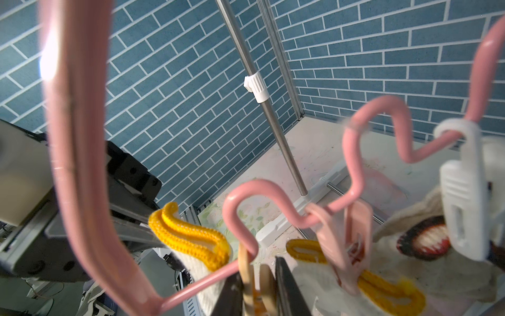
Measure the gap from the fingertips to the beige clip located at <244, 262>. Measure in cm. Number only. 2.0
